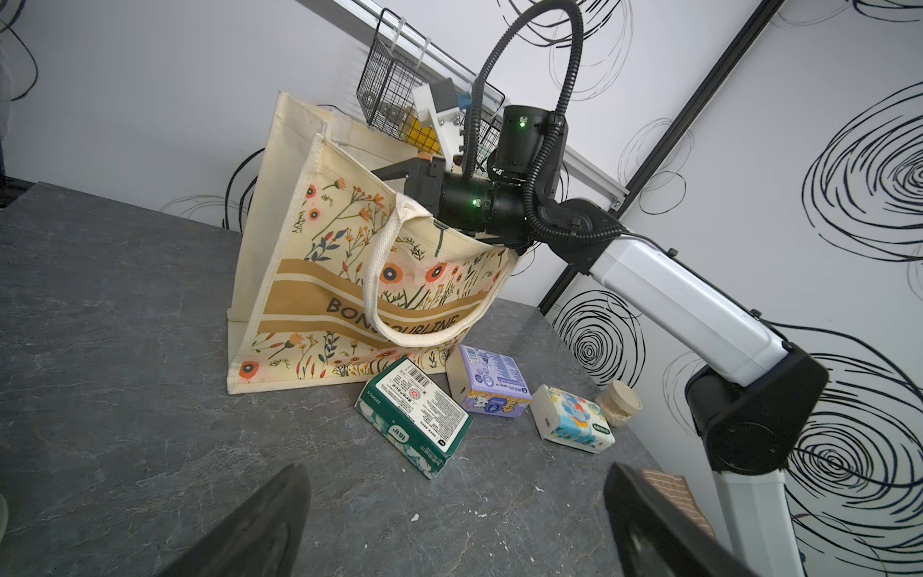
In this image, the canvas bag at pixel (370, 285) sits on the gripper's left.
For the fingertips to be even with the canvas bag, the arm must advance 22 cm.
